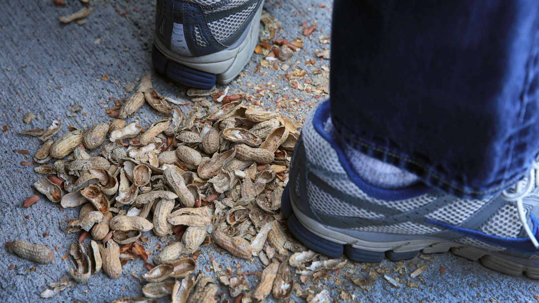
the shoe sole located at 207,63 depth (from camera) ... 62 cm.
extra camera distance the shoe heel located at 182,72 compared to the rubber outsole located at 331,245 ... 13 cm.
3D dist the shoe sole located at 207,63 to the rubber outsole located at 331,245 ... 23 cm.
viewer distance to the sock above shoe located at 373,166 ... 43 cm.
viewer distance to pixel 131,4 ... 73 cm.
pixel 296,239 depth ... 51 cm.
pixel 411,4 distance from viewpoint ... 35 cm.
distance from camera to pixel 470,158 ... 37 cm.
